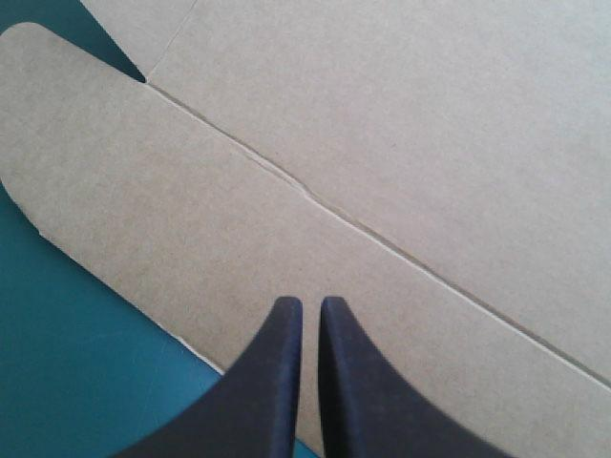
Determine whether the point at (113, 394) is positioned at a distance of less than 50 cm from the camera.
yes
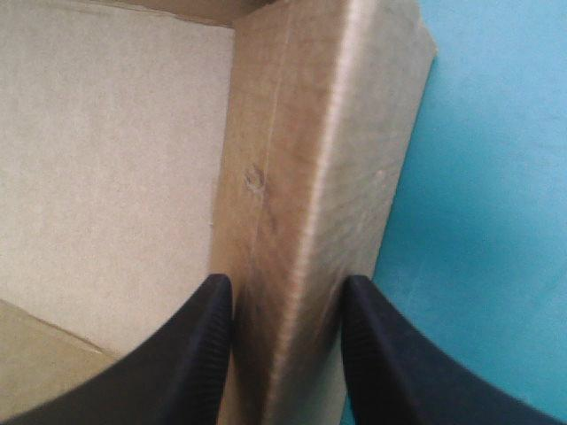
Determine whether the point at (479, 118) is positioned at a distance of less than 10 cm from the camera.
no
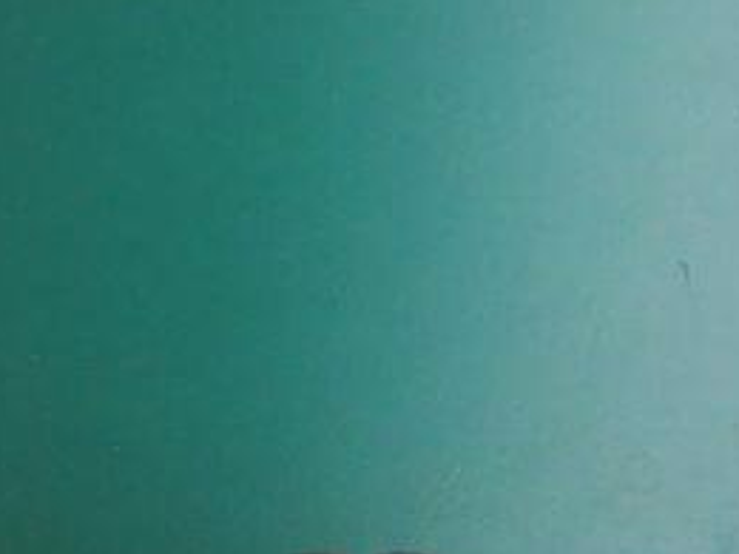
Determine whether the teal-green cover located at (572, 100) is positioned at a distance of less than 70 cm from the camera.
yes
